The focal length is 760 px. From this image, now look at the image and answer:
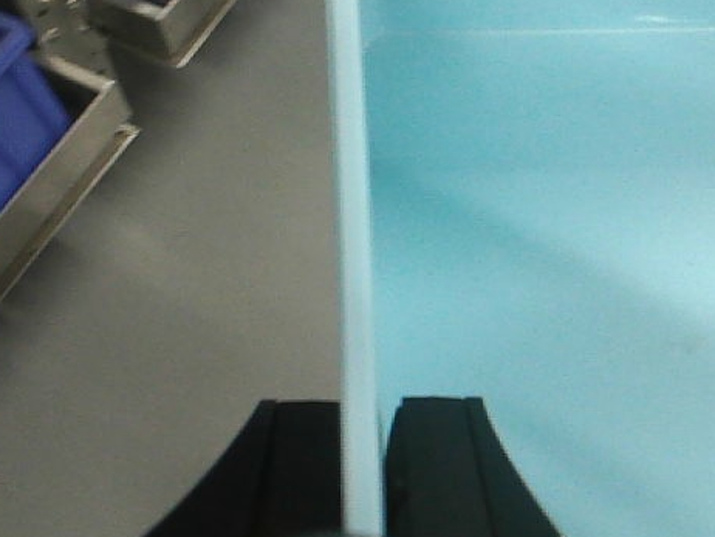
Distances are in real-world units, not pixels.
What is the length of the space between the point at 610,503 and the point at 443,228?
0.252 feet

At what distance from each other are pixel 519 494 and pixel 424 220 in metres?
0.123

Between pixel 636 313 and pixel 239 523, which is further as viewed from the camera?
pixel 636 313

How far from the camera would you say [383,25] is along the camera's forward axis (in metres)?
0.209

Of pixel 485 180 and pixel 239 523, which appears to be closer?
pixel 239 523

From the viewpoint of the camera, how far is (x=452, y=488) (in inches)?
3.43

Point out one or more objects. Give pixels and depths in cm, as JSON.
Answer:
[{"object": "large pale sky-blue plastic tub", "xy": [605, 280], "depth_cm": 19.2}]

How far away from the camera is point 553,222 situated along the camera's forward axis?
0.198 meters

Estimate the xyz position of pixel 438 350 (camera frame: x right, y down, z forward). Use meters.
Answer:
(0.020, 0.020, 0.191)

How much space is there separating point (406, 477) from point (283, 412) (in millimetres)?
19

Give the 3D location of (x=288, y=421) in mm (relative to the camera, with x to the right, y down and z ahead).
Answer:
(-9, 19, 98)

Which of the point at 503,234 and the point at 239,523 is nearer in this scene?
the point at 239,523

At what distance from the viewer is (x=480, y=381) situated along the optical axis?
186 mm

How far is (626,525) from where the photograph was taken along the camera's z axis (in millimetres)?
174

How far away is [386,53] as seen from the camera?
0.210 metres

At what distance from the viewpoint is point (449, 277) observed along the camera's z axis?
0.648ft

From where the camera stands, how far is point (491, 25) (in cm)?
21.1
